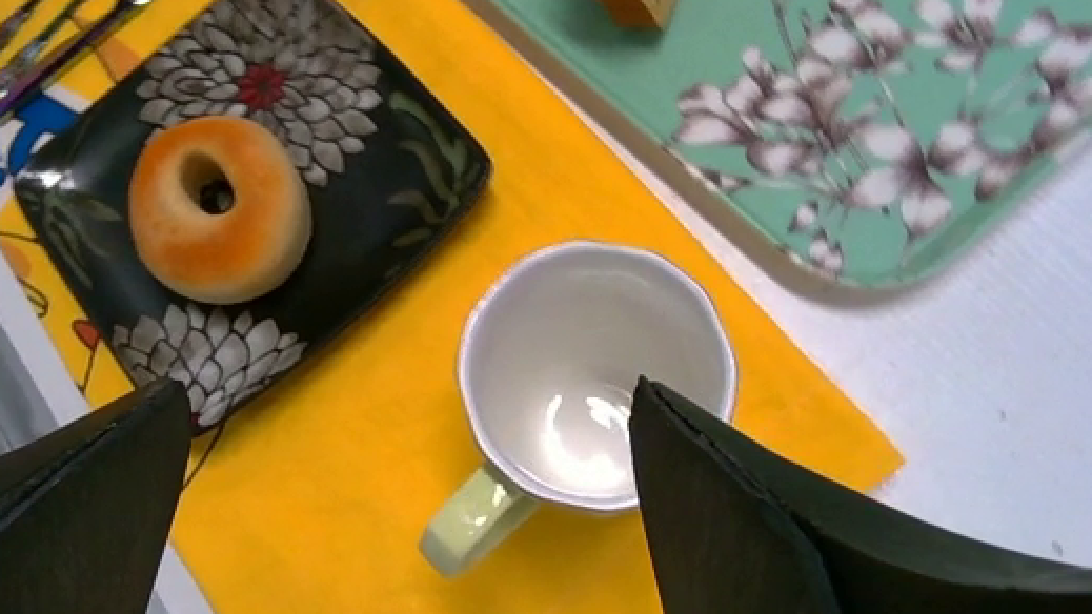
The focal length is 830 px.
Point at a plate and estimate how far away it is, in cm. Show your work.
Pixel: (272, 53)
Edge pixels: (94, 323), (398, 63)
Size in the image = sqrt((398 - 94)^2 + (323 - 63)^2) = 400 px
Physical size ≈ 19.5 cm
Distance = focal length * physical size / size in the image = 830 * 19.5 / 400 = 40.5 cm
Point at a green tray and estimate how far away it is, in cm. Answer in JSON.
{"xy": [872, 74], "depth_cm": 37.5}
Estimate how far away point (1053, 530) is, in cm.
30.8
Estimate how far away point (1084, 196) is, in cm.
34.3
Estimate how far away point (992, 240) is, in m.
0.344
